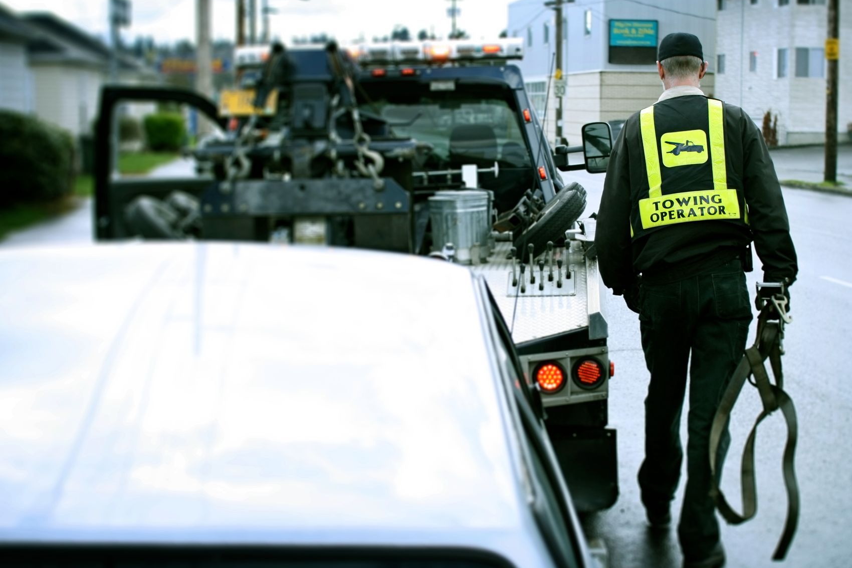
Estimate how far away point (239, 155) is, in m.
4.352
